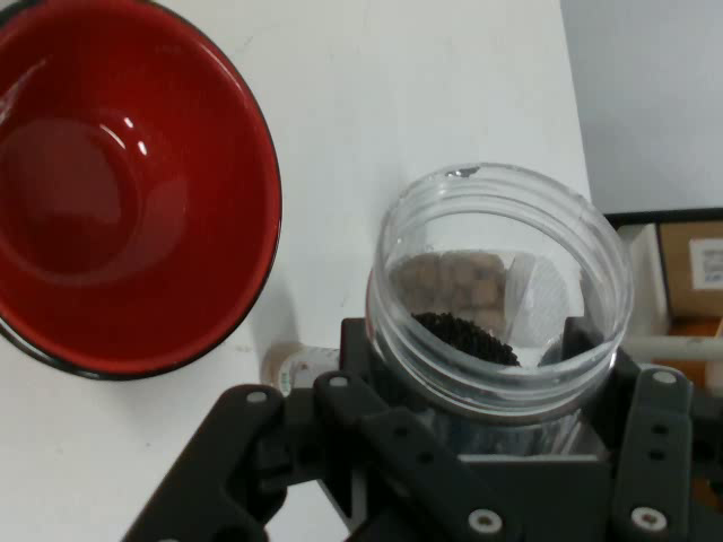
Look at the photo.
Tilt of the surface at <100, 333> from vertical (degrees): 23 degrees
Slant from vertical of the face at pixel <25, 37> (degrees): 32 degrees
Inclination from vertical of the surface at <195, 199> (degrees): 30 degrees
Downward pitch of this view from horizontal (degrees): 39 degrees
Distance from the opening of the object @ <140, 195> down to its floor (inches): 2.3 inches
